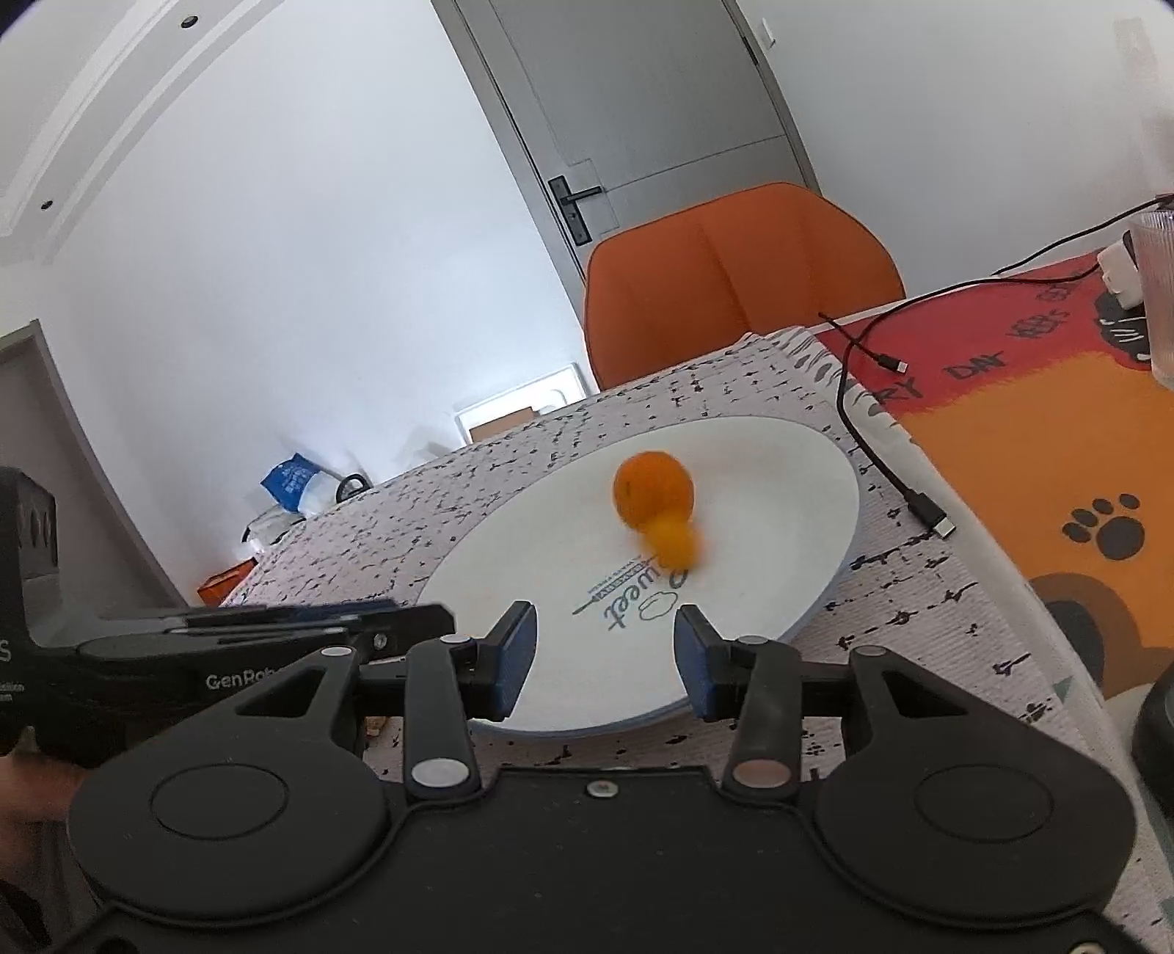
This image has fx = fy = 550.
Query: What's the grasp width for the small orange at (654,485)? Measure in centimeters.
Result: 3.9 centimeters
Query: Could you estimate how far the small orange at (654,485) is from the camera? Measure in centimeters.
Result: 26.4 centimeters
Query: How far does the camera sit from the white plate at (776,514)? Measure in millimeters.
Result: 237 millimeters
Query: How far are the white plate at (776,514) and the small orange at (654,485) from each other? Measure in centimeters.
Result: 6.1 centimeters
